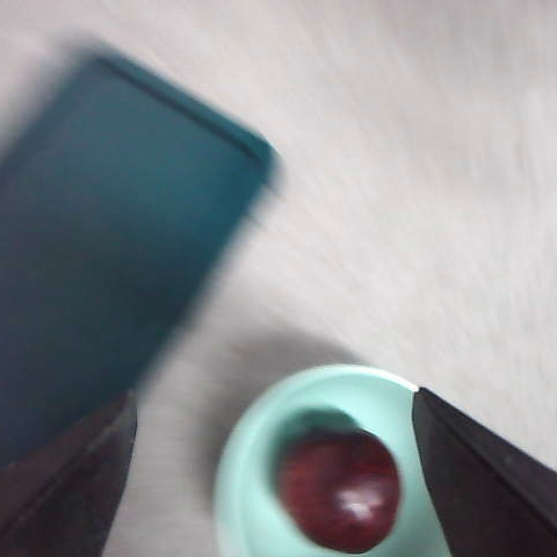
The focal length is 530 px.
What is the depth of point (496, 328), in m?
0.32
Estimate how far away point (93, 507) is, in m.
0.10
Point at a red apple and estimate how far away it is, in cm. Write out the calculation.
Location: (339, 478)
Edge pixels: (279, 491), (399, 491)
Span in the image = 399 − 279 = 120 px
Real span ≈ 5.8 cm
Depth = focal length × real span / span in the image = 530 × 5.8 / 120 = 25.6 cm
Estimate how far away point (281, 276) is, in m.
0.32
